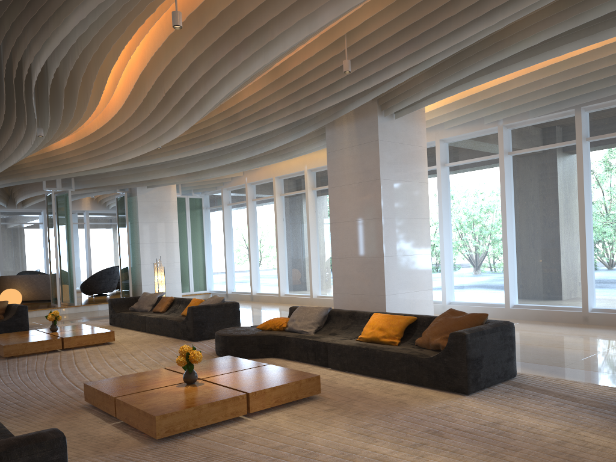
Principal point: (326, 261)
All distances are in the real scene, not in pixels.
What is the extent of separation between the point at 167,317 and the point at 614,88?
320 inches

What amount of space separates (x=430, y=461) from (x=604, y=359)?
369 centimetres

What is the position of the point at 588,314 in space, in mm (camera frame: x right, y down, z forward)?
(4228, 849, 8623)

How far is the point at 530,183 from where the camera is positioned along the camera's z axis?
9467mm

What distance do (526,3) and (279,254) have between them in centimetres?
1063

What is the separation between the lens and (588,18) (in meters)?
5.20

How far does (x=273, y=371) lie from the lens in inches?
205

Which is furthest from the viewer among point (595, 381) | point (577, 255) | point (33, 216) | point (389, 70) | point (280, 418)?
point (33, 216)

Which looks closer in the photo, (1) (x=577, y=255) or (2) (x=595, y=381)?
(2) (x=595, y=381)

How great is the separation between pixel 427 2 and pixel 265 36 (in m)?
1.70

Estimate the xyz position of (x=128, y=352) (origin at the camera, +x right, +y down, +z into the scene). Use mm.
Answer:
(-2954, 1349, 7957)

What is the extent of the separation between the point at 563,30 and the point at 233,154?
7849 millimetres

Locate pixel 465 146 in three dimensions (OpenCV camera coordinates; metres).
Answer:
(2.71, -2.25, 10.43)

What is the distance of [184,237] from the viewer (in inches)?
677

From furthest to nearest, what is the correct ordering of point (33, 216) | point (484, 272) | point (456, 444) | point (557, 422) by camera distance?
point (33, 216) → point (484, 272) → point (557, 422) → point (456, 444)

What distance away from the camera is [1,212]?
65.8ft

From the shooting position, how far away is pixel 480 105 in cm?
937

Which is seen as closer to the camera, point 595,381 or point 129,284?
point 595,381

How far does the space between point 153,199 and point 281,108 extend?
8.83 metres

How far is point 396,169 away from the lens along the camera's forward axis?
29.0 ft

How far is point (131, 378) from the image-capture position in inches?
204

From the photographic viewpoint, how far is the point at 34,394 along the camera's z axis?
5.62m

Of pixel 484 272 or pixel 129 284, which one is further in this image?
pixel 129 284
